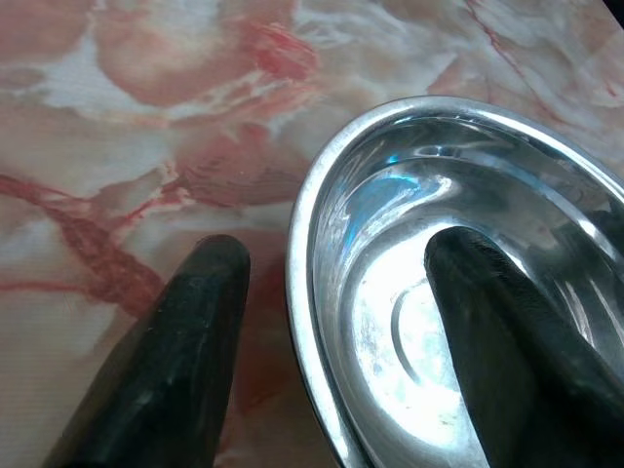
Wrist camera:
Along the viewing direction, how far away is the bowl seen at column 380, row 302 (cm)? Leave out the unit. -> 14.3
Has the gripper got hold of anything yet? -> It doesn't appear to be gripping anything; its open fingers are on either side of the bowl's rim.
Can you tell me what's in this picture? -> A shiny metal bowl sits on a reddish, marble-patterned surface, with two dark gripper fingers reaching in from the bottom of the view.
The spot at column 603, row 147 vs the spot at column 288, row 452: is the first one nearer the camera? Reply YES or NO. -> NO
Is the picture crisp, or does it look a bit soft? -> A bit soft, with bright glare
